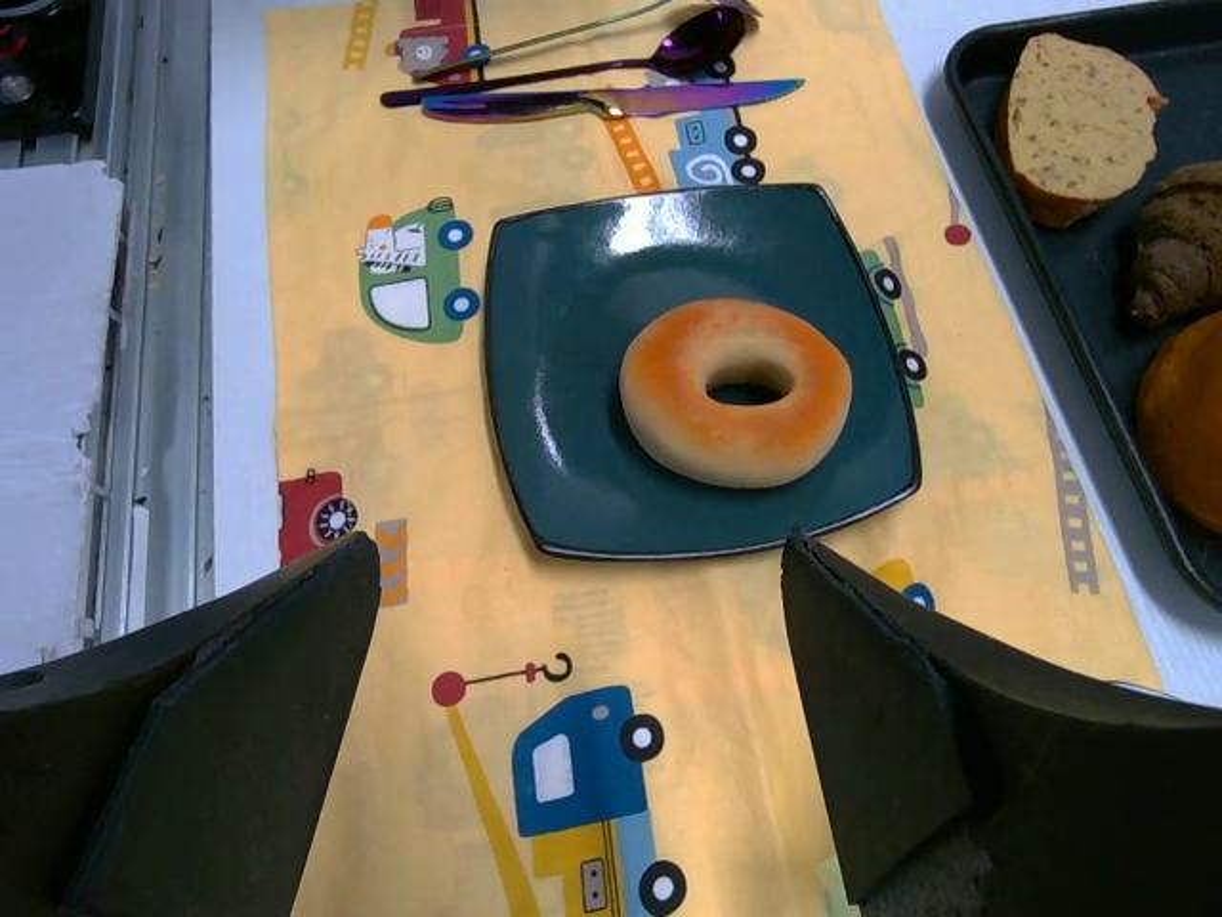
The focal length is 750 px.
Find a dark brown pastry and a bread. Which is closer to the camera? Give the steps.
Dark brown pastry: pixel (1177, 266), depth ≈ 35.3 cm
Bread: pixel (1079, 109), depth ≈ 39.4 cm
Comparison: 35.3 < 39.4
Closer: dark brown pastry
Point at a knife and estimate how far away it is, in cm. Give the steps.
Position in the image: (659, 100)
Edge pixels: (425, 112), (781, 95)
Size in the image = √((781 − 425)² + (112 − 95)²) = 356 px
Actual size ≈ 20.2 cm
Distance = focal length × actual size / size in the image = 750 × 20.2 / 356 = 42.6 cm
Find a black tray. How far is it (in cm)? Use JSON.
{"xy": [1173, 39], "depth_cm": 43.8}
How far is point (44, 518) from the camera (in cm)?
32.7
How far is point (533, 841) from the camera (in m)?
0.29
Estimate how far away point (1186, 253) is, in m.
0.35
